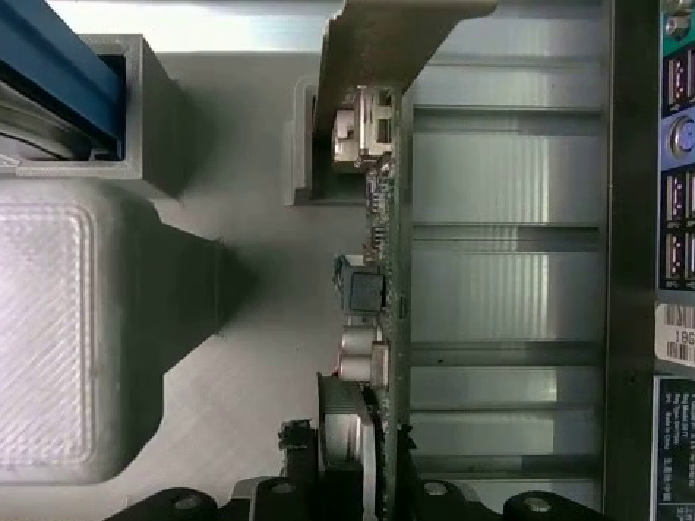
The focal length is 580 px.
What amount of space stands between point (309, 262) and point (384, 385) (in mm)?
75

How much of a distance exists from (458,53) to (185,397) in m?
0.147

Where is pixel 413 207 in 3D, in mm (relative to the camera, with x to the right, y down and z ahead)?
(22, -18, 198)

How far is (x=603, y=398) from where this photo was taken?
0.190 metres

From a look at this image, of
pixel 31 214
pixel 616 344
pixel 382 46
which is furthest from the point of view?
pixel 616 344

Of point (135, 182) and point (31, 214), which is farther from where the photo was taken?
point (135, 182)

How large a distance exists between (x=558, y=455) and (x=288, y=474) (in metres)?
0.124

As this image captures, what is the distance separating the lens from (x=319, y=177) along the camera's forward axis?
0.180 m

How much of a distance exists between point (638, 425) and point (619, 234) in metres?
0.061

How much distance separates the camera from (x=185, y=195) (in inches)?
7.39

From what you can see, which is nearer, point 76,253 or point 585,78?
point 76,253

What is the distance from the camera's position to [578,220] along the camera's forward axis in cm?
20.2

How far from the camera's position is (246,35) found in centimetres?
19.4

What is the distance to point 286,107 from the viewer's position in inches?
7.53

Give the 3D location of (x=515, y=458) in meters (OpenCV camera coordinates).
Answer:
(0.058, 0.069, 0.201)

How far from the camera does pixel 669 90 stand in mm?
184

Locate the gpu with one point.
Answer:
[384, 214]

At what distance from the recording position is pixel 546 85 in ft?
0.660
